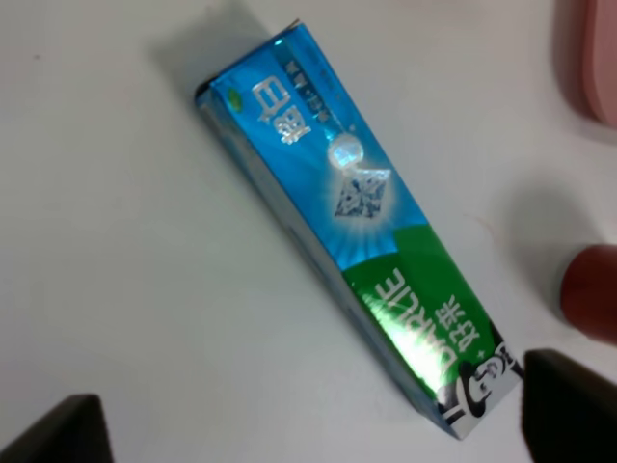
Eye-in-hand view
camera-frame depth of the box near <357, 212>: 30 cm.
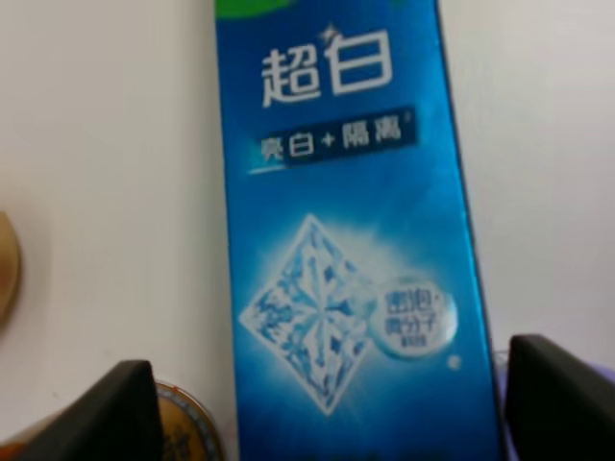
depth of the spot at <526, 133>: 20 cm.
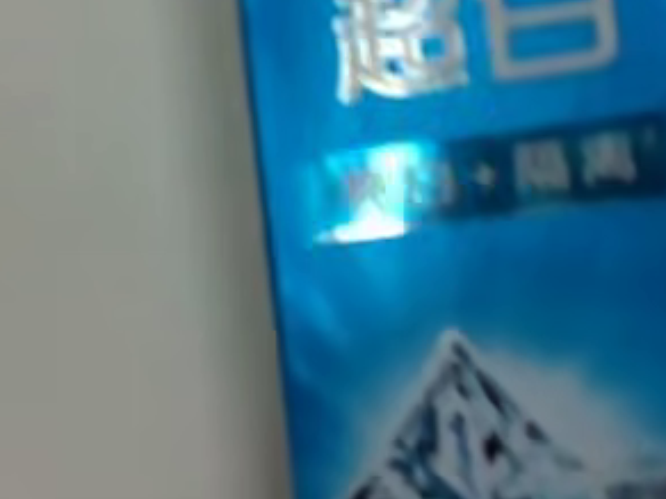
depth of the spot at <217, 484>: 21 cm.
